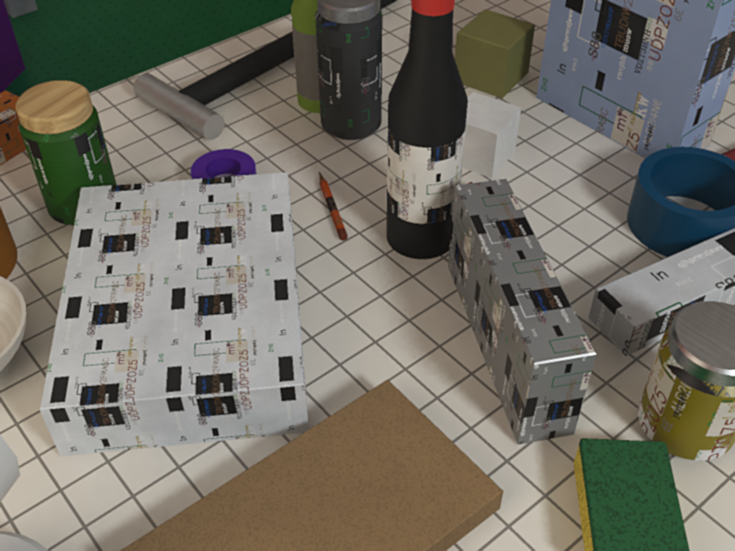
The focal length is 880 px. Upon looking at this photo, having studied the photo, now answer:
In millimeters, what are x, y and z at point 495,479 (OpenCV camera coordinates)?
(85, 136, 582)

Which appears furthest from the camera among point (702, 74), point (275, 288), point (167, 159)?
point (167, 159)

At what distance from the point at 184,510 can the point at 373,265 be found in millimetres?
269

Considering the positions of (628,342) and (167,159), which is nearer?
(628,342)

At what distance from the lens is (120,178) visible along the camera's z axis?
0.812 meters

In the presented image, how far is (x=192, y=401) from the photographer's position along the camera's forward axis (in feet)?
1.873

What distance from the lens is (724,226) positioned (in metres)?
0.703

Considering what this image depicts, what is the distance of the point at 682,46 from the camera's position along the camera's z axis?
2.426 ft

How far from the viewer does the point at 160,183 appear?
721 millimetres

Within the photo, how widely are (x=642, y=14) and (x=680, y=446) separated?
0.382 m

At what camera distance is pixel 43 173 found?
720 millimetres

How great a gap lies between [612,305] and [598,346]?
36 mm

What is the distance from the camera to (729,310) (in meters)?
0.560

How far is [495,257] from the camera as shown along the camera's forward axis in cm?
60.7

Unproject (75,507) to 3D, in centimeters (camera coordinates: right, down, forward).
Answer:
(-19.0, 15.1, 56.9)

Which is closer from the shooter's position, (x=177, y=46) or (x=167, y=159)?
(x=167, y=159)

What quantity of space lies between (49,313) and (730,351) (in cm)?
49.9
